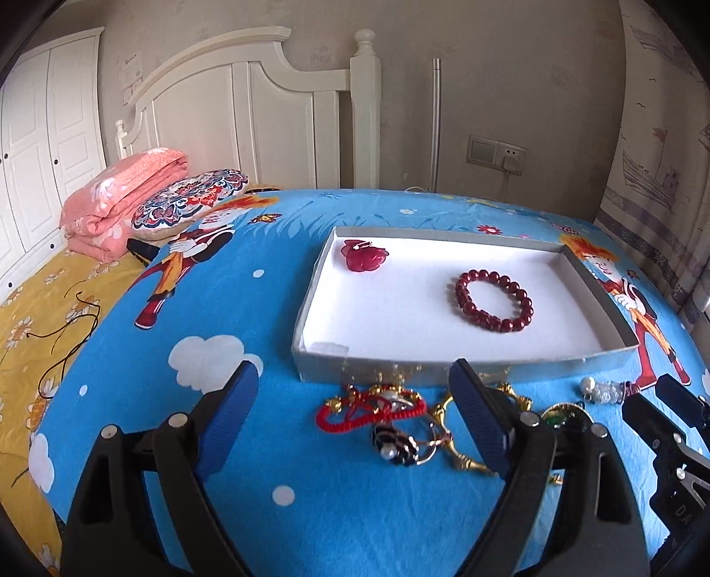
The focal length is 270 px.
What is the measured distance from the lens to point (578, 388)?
152mm

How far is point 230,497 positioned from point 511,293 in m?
0.283

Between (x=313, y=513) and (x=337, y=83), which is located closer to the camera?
(x=313, y=513)

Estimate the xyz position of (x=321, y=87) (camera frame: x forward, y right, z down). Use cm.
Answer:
(63.7, -9.5, -60.1)

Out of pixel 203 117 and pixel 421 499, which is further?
pixel 203 117

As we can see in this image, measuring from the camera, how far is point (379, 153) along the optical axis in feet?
2.434

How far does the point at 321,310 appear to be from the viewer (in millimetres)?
219

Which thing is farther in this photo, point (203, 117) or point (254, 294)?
point (203, 117)

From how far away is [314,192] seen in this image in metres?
0.444

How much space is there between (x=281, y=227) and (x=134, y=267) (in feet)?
2.035

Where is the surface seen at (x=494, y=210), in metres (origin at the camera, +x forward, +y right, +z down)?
(0.423, 0.247, -0.145)

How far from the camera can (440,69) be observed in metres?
0.495

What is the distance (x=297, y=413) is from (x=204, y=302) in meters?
0.156

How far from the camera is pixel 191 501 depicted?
39 millimetres

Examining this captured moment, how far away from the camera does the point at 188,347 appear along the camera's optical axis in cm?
19.7

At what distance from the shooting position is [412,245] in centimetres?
28.4

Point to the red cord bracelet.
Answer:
(368, 411)

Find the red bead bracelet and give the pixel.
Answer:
(495,302)

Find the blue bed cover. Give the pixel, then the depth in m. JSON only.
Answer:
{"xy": [266, 320], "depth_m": 0.224}

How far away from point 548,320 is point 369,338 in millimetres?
169
